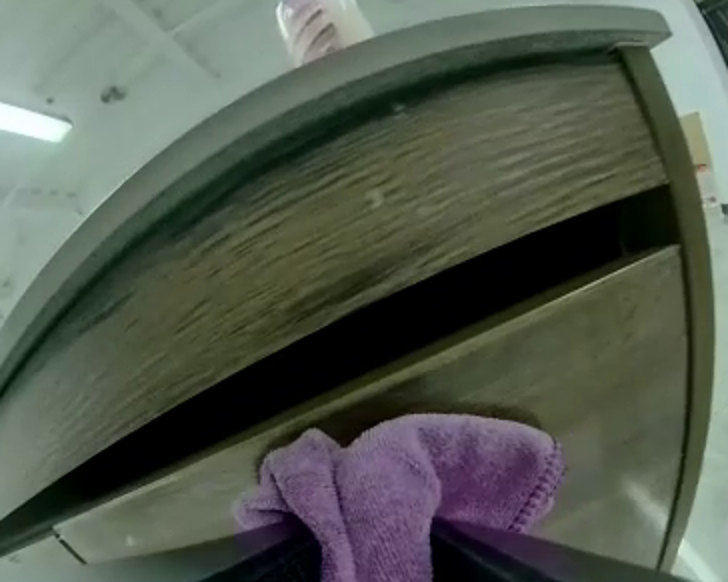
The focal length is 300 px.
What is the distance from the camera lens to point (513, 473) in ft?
0.293

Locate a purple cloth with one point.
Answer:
(397, 521)

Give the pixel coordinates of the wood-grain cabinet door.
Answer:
(619, 363)

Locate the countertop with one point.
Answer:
(397,81)

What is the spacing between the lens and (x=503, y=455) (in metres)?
0.091

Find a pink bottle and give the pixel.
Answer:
[311,1]

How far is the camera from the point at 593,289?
0.096m

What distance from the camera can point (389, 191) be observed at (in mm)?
99

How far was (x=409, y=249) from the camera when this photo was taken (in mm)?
100

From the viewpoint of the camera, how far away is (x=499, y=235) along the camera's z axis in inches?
3.85

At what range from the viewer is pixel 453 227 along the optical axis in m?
0.099

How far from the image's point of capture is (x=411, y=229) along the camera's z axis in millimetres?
99
